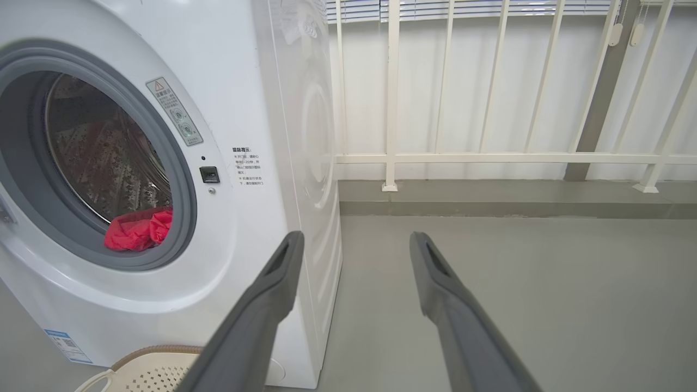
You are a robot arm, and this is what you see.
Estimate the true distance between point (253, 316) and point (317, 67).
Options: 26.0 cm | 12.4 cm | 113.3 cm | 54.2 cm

54.2 cm

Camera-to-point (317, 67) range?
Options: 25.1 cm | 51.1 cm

51.1 cm

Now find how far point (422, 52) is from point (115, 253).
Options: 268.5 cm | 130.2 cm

130.2 cm

